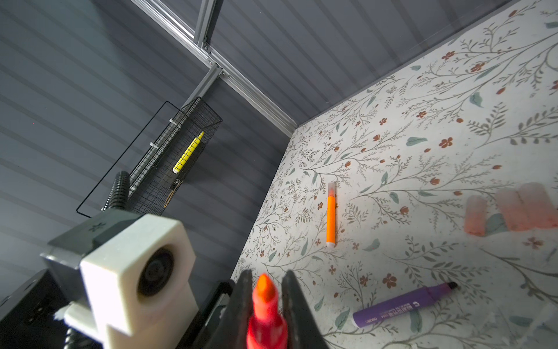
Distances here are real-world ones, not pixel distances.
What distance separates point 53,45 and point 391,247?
2.891 ft

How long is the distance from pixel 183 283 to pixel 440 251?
0.27 metres

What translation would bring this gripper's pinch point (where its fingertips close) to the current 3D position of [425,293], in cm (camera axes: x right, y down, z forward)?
(16.6, 7.1, 11.2)

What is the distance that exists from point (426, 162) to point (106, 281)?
1.209ft

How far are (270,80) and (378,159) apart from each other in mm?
496

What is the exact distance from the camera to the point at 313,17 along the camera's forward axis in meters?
0.49

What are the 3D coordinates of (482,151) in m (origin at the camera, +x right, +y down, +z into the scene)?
(0.264, -0.022, 0.241)

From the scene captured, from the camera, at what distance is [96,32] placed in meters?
0.57

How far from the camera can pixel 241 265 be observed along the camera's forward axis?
1.891ft

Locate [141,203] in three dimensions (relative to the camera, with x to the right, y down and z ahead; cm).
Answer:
(-35.9, 8.7, 55.1)

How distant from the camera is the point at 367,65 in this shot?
528 millimetres

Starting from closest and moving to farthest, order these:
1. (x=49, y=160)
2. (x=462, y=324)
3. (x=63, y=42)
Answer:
(x=462, y=324) → (x=49, y=160) → (x=63, y=42)

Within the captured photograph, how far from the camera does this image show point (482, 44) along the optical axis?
1.032 feet

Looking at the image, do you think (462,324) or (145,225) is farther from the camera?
(462,324)

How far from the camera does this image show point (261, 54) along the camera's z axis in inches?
25.26

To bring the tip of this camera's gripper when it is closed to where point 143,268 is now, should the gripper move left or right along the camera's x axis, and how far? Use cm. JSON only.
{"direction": "left", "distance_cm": 4.6}

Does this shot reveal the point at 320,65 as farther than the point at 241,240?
No

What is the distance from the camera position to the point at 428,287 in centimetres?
21.7

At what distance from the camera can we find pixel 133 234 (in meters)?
0.08

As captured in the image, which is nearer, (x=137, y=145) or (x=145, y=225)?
(x=145, y=225)

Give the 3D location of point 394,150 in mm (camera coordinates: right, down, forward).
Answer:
(225, -33, 348)

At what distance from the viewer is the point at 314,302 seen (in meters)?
0.32

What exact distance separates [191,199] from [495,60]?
27.98 inches

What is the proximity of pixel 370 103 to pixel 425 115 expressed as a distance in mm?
157

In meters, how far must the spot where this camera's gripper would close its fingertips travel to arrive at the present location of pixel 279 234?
0.42

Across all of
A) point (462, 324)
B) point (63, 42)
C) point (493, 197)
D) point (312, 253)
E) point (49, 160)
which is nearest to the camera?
point (462, 324)

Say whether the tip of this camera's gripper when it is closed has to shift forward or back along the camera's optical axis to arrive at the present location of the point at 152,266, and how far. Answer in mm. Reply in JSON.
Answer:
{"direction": "back", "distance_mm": 17}
